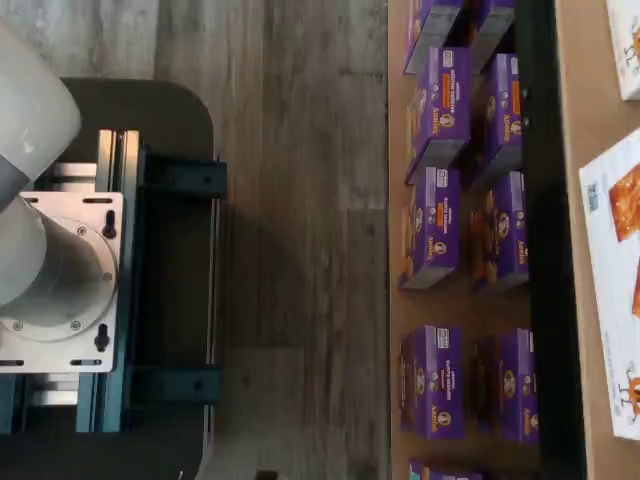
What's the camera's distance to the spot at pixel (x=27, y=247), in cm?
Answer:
45.8
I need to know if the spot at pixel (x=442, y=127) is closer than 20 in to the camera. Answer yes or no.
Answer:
no
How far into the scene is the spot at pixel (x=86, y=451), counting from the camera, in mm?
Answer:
652
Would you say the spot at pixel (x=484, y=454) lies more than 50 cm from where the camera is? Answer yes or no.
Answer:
yes
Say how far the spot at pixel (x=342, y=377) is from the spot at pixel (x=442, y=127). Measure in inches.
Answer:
17.6
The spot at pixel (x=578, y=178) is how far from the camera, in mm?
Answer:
337
